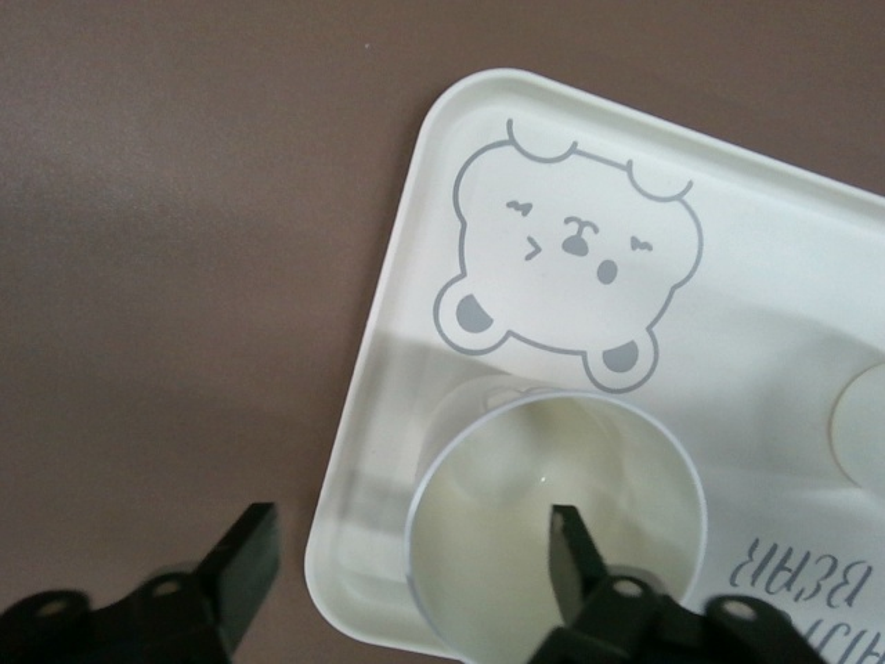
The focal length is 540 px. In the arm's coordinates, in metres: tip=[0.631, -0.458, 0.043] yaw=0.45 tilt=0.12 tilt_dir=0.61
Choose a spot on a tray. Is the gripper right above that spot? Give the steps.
Tray: pixel (585, 242)
Where the gripper would land: (413, 540)
Error right in the picture ≈ 0.073 m
Error up in the picture ≈ 0.095 m
Picture right, in the arm's axes = (cos(yaw), sin(yaw)) = (cos(0.45), sin(0.45)) = (0.900, 0.435)
Picture up, in the arm's axes = (-sin(yaw), cos(yaw)) = (-0.435, 0.900)
Move = error right × picture right + error up × picture up = 0.073 × (0.900, 0.435) + 0.095 × (-0.435, 0.900) = (0.024, 0.117) m
Goal = tip + move = (0.631, -0.458) + (0.024, 0.117) = (0.655, -0.341) m
Length of the move = √(0.024² + 0.117²) = 0.119 m
Lined up (within 0.02 m)? 0.119 ≥ 0.02, so no
